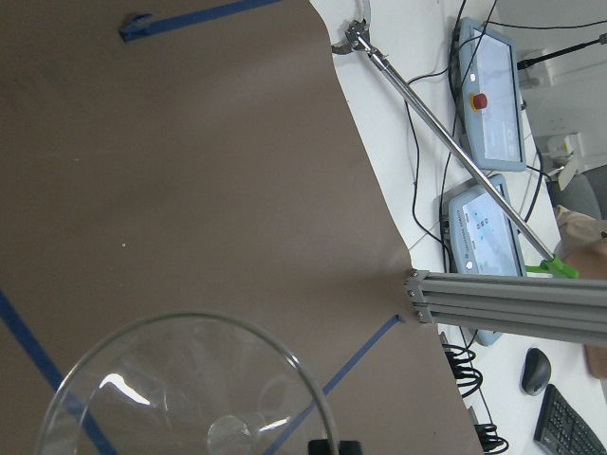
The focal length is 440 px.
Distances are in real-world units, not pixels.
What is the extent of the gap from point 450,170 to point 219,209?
537mm

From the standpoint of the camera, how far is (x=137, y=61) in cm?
38.5

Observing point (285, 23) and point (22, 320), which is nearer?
point (22, 320)

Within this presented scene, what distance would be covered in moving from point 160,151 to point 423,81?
1.830ft

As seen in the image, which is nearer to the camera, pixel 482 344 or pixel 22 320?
pixel 22 320

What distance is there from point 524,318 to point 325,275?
0.733 ft

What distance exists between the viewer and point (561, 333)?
0.457 meters

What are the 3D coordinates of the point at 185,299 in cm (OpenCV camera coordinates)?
(-10.7, 6.3, 39.8)

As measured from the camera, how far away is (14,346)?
0.318 meters

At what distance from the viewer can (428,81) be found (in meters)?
0.796

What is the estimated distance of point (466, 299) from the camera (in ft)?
1.735

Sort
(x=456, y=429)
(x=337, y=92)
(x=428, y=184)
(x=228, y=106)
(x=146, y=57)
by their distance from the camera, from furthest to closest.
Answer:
(x=428, y=184), (x=456, y=429), (x=337, y=92), (x=228, y=106), (x=146, y=57)

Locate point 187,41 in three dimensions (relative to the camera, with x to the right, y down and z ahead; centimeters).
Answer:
(-10.9, -17.7, 41.4)

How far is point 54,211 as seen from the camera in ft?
1.112

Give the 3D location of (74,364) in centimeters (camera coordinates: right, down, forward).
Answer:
(-17.8, 10.5, 34.1)

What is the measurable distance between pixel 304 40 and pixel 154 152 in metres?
0.224

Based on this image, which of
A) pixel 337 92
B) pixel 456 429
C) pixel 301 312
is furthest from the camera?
pixel 456 429

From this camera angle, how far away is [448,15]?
2.781 feet

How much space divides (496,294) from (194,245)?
0.334 metres

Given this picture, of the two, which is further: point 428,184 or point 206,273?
point 428,184

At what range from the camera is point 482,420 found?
797 millimetres

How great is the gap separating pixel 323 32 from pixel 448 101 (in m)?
0.403

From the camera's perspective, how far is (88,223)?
0.353 metres
